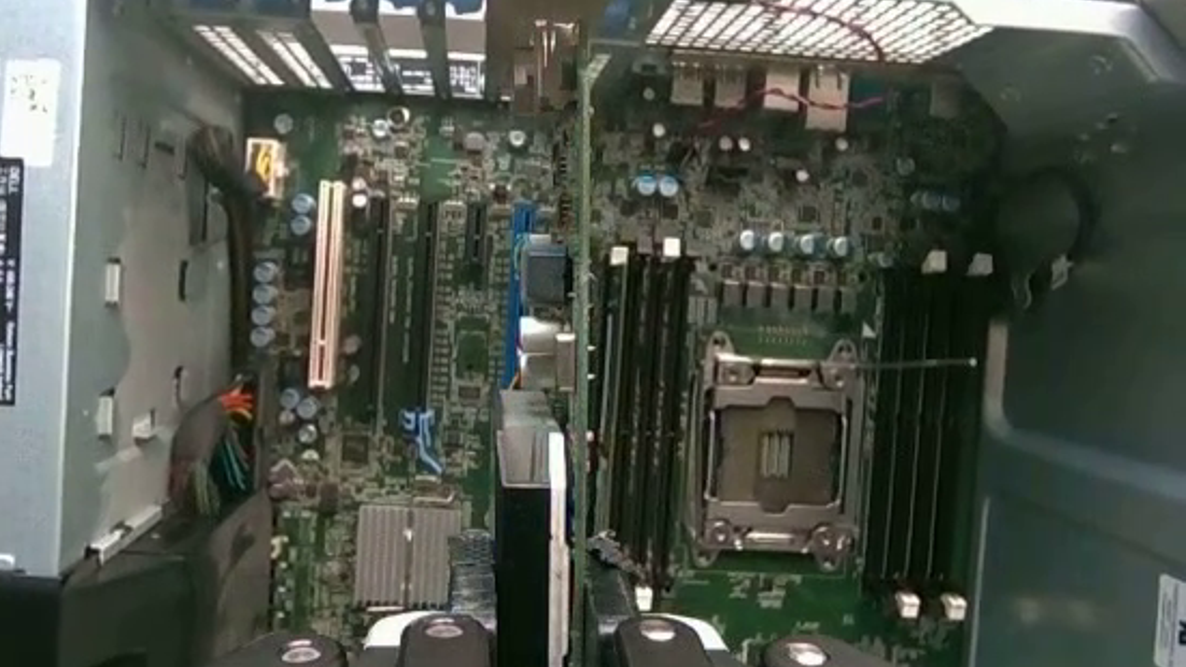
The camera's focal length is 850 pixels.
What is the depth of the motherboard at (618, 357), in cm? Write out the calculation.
Physical size ≈ 31.7 cm
Edge pixels: (252, 333), (978, 381)
Size in pixels = √((978 - 252)² + (381 - 333)²) = 728 px
Depth = focal length × physical size / size in pixels = 850 × 31.7 / 728 = 37.0 cm
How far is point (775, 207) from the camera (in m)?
0.369
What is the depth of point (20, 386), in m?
0.218
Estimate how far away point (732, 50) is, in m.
0.331
